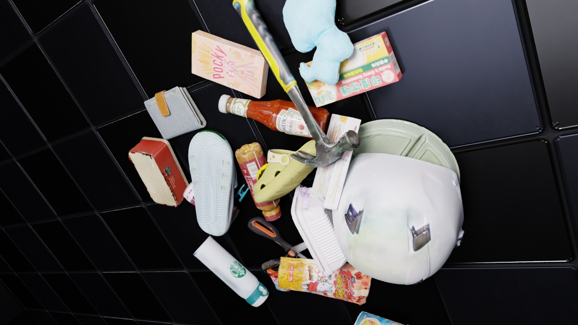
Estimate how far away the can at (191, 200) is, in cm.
100.5
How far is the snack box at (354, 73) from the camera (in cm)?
68.5
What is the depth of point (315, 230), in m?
0.805
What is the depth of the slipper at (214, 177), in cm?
93.8
